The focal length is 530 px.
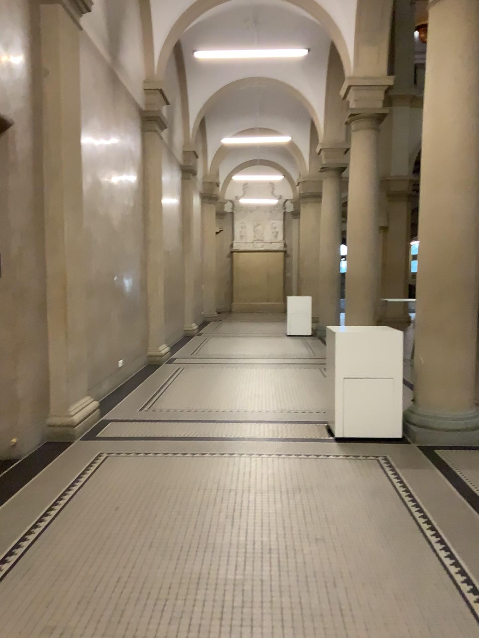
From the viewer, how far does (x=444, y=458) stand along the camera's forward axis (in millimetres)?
4281

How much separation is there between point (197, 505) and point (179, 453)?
102 centimetres

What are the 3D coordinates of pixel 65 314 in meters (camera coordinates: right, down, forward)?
(-1.63, -0.03, 4.91)

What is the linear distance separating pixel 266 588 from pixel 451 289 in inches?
127

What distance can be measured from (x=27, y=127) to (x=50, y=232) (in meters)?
0.93

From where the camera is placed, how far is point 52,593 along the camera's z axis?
8.22 feet

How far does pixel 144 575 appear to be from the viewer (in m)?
2.65

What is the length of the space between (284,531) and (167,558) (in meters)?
0.71

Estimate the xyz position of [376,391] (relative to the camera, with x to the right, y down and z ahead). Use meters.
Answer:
(1.24, 0.67, 4.82)

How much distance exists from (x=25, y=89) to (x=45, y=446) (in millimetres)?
2999

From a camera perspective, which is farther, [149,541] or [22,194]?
[22,194]

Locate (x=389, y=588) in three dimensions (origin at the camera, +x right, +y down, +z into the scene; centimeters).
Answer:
(71, 130, 254)

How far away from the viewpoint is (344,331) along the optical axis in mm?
4836

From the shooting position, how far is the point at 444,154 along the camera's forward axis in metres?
4.65

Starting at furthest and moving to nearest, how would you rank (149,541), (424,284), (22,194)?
(424,284)
(22,194)
(149,541)

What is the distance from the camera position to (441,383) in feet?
15.8

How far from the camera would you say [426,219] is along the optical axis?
4.77m

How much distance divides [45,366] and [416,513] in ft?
10.7

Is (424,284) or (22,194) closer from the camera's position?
(22,194)

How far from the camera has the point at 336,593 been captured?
2496 mm

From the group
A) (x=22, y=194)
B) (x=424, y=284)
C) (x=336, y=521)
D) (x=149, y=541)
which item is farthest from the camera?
(x=424, y=284)

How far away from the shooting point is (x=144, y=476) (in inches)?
155

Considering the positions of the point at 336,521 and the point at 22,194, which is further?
the point at 22,194
